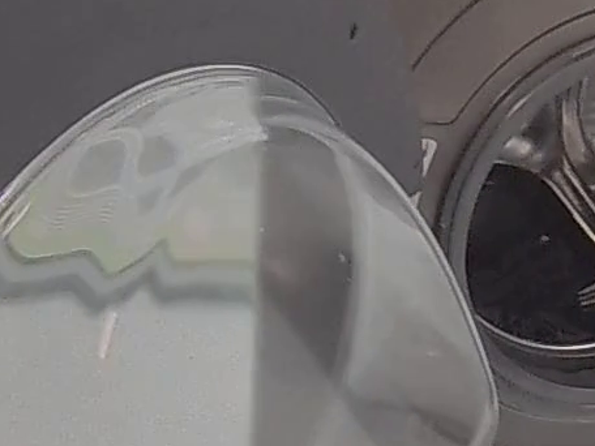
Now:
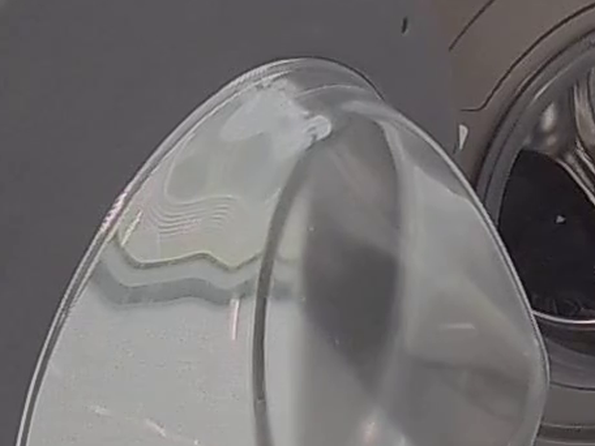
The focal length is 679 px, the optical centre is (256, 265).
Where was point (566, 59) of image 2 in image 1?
[547, 72]
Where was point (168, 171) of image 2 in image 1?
[46, 185]
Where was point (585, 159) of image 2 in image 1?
[572, 178]
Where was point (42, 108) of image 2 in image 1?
out of view
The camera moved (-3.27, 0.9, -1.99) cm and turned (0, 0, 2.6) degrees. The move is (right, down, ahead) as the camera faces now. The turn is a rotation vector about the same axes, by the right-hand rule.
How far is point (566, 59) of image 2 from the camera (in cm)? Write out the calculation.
In image 1: (547, 72)
Lens distortion: too large to triangulate
Estimated depth ≈ 44.6 cm
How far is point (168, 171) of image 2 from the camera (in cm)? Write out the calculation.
In image 1: (46, 185)
Lens distortion: too large to triangulate
Estimated depth ≈ 20.2 cm
